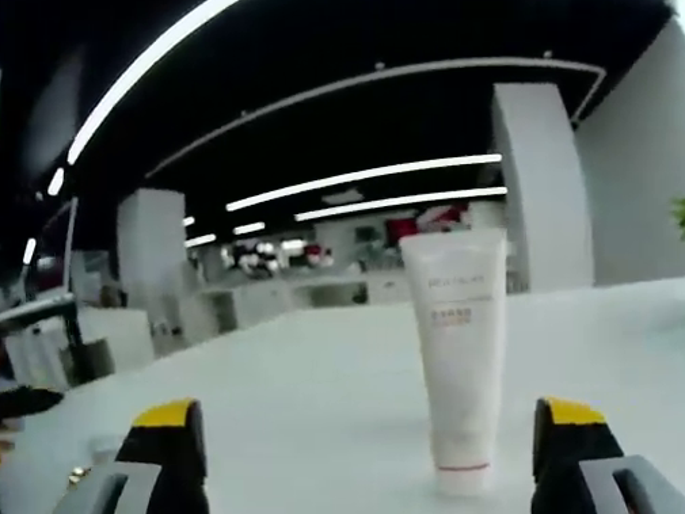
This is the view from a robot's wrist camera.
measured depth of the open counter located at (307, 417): 31 cm.
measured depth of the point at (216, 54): 194 cm.
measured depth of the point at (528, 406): 23 cm.
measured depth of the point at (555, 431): 6 cm.
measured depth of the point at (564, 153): 199 cm.
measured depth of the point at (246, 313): 289 cm.
